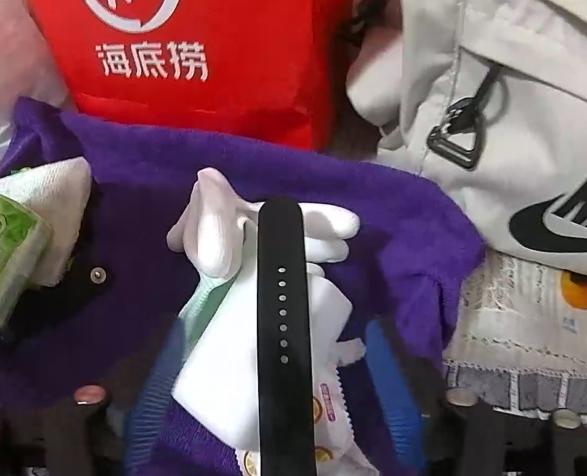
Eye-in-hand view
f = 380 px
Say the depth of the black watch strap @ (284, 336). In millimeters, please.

Approx. 145 millimeters

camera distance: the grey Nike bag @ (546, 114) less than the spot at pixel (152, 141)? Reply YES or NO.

YES

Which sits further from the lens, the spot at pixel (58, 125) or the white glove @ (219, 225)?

The spot at pixel (58, 125)

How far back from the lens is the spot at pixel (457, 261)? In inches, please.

Approx. 7.4 inches

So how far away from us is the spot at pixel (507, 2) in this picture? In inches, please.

Approx. 5.5 inches

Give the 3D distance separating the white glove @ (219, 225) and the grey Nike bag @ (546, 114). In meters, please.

Approx. 0.179 meters

